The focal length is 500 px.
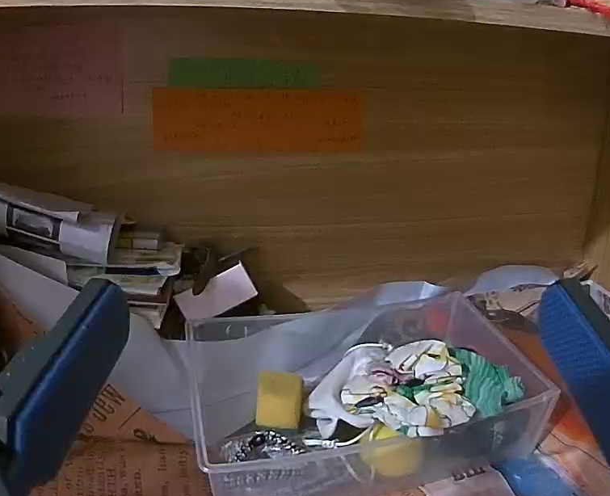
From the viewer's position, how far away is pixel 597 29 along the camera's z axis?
254 mm

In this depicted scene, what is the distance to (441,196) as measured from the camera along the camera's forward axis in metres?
0.524

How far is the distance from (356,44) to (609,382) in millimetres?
425

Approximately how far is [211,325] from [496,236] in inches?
13.45

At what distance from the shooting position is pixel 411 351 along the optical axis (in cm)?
34.6

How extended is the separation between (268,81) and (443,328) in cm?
29.3

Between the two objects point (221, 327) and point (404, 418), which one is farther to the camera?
point (221, 327)

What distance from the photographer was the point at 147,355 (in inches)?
15.55

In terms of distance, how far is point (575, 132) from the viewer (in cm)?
51.6

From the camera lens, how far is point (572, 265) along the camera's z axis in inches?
23.26

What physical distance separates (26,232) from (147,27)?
0.702 feet

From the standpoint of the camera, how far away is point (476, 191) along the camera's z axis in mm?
527

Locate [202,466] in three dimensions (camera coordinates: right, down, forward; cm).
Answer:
(-6.0, 13.1, 27.0)

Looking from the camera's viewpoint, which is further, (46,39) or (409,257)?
(409,257)

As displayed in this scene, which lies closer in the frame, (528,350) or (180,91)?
(180,91)

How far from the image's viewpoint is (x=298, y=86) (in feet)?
1.480

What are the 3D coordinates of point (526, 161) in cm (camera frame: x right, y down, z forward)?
(25.3, -9.1, 52.3)

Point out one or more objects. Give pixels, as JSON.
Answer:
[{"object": "chain", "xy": [270, 446]}, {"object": "clear bin", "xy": [375, 460]}]
